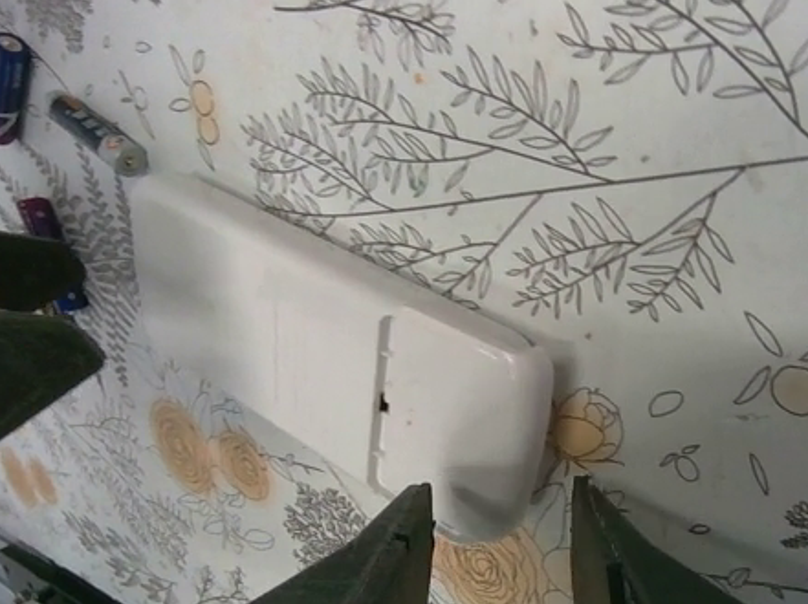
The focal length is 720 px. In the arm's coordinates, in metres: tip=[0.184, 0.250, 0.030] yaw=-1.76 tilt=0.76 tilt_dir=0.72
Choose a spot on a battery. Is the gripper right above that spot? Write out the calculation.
Battery: pixel (8, 72)
Spot straight below the gripper: (512, 495)
Offset right in the picture ≈ -0.213 m
Offset up in the picture ≈ 0.082 m
Picture right, in the arm's axes = (cos(yaw), sin(yaw)) = (cos(-1.76), sin(-1.76)) = (-0.188, -0.982)
Picture up, in the arm's axes = (-sin(yaw), cos(yaw)) = (0.982, -0.188)
Move = offset right × picture right + offset up × picture up = -0.213 × (-0.188, -0.982) + 0.082 × (0.982, -0.188) = (0.121, 0.194) m
Target = tip + move = (0.184, 0.250) + (0.121, 0.194) = (0.305, 0.444) m
Length of the move = √(0.121² + 0.194²) = 0.229 m
Lined up (within 0.02 m)? 0.229 ≥ 0.02, so no
